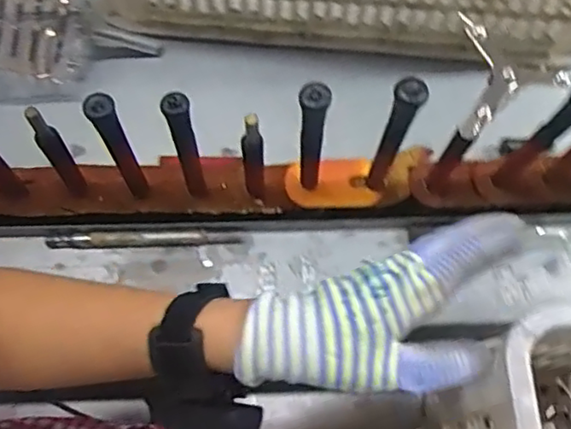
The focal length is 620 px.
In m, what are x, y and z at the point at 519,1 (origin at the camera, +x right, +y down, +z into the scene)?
(0.215, -0.196, 0.578)

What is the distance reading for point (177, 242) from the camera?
557mm

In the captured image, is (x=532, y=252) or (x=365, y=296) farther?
(x=532, y=252)

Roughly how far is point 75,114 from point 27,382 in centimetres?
32.1

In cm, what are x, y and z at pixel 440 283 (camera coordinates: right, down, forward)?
(8.5, 3.8, 34.4)

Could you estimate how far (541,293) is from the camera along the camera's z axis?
56.2 centimetres

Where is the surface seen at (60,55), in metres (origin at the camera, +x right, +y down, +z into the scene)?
(-0.213, -0.150, 0.588)

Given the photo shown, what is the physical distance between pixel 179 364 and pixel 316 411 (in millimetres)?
343

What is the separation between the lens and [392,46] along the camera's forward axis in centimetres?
64.4

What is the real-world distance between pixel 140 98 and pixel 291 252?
234 mm

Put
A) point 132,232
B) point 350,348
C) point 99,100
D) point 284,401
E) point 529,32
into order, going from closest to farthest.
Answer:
point 350,348 < point 99,100 < point 132,232 < point 529,32 < point 284,401

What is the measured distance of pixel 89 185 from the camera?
1.818 feet

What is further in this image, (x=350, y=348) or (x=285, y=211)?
(x=285, y=211)

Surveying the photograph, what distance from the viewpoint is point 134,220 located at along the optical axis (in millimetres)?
551

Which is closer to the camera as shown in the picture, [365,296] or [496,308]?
[365,296]

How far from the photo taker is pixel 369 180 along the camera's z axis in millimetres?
549

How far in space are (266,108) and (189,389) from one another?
336 millimetres

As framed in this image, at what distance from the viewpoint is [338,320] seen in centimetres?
34.2

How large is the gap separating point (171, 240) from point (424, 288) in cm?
28.3

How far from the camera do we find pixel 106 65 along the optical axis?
25.17 inches

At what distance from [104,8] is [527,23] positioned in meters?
0.427

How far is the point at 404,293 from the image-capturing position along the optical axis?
0.335 m

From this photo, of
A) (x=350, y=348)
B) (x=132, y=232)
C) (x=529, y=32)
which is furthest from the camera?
(x=529, y=32)
